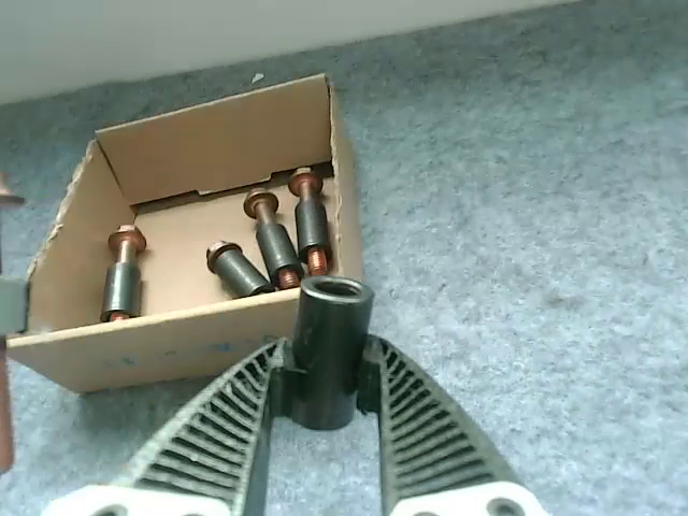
How far from the cardboard box at x=162, y=345 is the empty black sleeve at x=328, y=321 in inches? Leave out the unit.

5.1

Which of the empty black sleeve at x=328, y=321 and the cardboard box at x=162, y=345 is the camera farther from?

cardboard box

What's the z-distance of the spot at pixel x=455, y=469 from the camera in inches? Leave out the unit.

3.2

The spot at pixel x=455, y=469 to the spot at pixel x=339, y=170, how far in inches? Leave out the unit.

6.9

What's the range from the camera to the spot at pixel x=186, y=334 in inches? Leave out the unit.

8.1

Checking: how far is the spot at pixel x=96, y=228 from my camera right now in inches? Leave out the unit.

11.2

Is the spot at pixel x=488, y=182 less than 6 inches out from the lens?

no

Which of the spot at pixel x=339, y=170 and the spot at pixel x=112, y=496 is at the greater distance from the camera?

spot at pixel x=339, y=170

